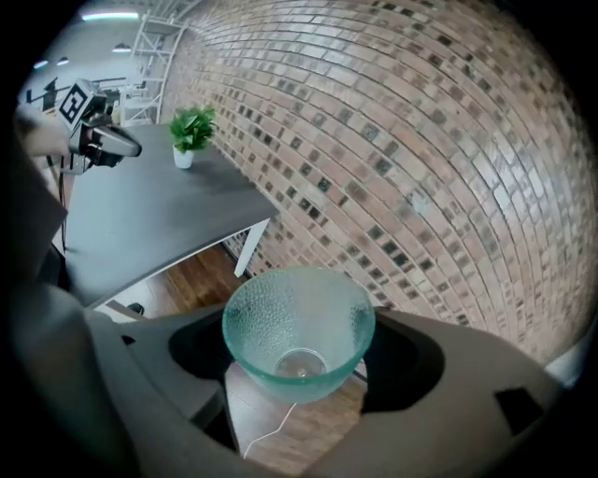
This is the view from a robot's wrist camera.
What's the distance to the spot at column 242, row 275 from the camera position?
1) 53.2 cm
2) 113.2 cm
2

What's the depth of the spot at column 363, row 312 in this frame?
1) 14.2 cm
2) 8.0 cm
2

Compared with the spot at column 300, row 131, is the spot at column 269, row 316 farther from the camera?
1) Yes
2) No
2

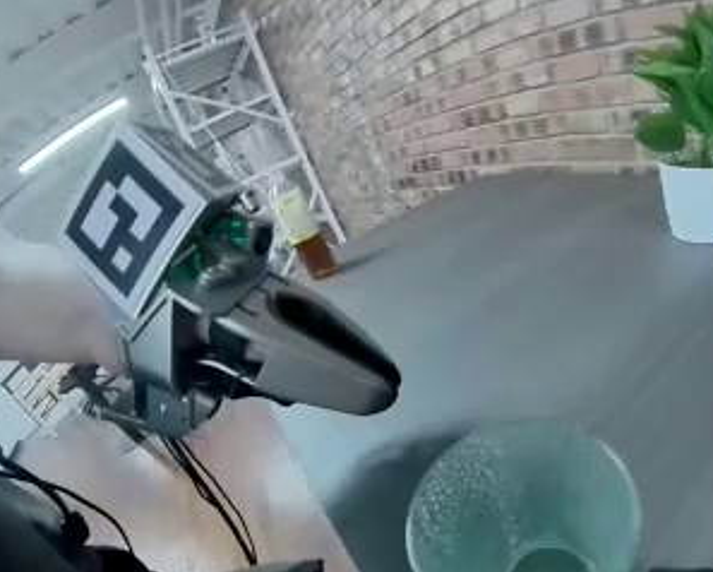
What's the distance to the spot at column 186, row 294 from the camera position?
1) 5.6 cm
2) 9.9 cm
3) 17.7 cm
3

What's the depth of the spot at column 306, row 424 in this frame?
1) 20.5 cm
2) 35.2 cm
2

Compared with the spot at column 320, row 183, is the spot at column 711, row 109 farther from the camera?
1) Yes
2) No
2

